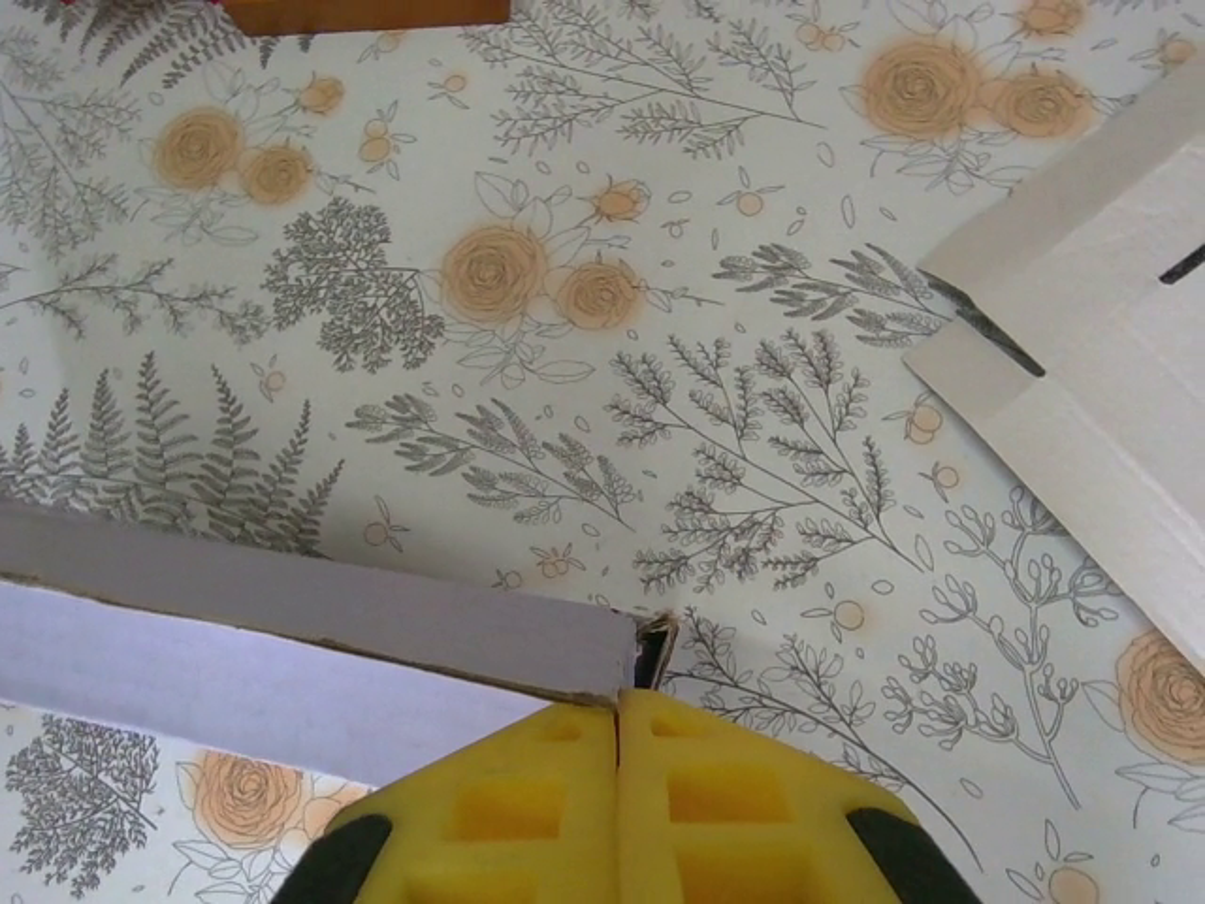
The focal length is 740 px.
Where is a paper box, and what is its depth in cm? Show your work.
Location: (311, 663)
Edges: (302, 768), (338, 564)
Apparent size = sqrt((338 - 302)**2 + (768 - 564)**2) = 207 px
Physical size ~ 3.2 cm
Depth = focal length * physical size / apparent size = 740 * 3.2 / 207 = 11.4 cm
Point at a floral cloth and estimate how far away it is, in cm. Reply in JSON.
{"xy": [541, 302], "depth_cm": 27.0}
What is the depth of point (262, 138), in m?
0.30
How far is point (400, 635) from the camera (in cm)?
10.8
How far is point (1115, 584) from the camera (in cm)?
22.2
